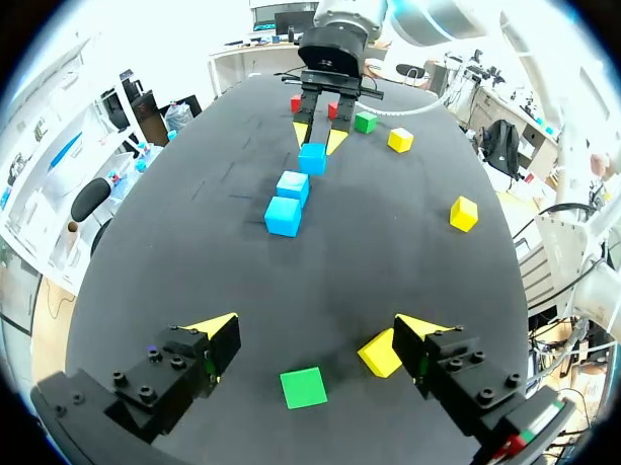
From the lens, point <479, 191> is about 28.0 centimeters away.
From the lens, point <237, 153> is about 32.7 centimeters away.
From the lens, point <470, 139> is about 137.4 centimeters away.
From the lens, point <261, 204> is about 26.3 centimeters away.
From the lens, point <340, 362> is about 16.2 centimeters away.
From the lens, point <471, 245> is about 22.3 centimeters away.
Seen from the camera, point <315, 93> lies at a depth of 24.2 centimeters.
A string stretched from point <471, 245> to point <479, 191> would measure 13.2 centimeters.
